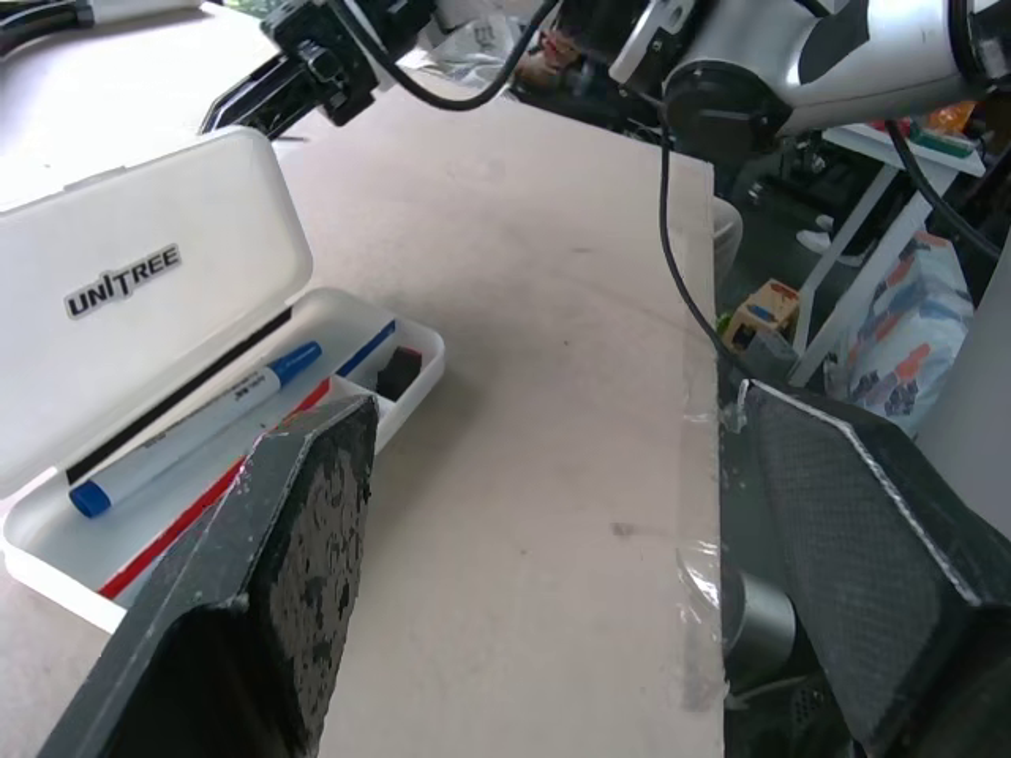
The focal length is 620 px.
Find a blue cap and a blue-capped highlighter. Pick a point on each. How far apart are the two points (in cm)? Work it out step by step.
Blue cap: pixel (300, 359), depth ≈ 29.8 cm
Blue-capped highlighter: pixel (163, 450), depth ≈ 24.3 cm
Offset across the image ≈ 5.3 cm
Depth offset = 29.8 − 24.3 = 5.5 cm
Distance = √(offset across the image² + depth offset²) = √(5.3² + 5.5²) = 7.6 cm
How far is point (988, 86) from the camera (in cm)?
25.2
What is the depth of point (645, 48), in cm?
29.2
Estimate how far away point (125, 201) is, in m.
0.245
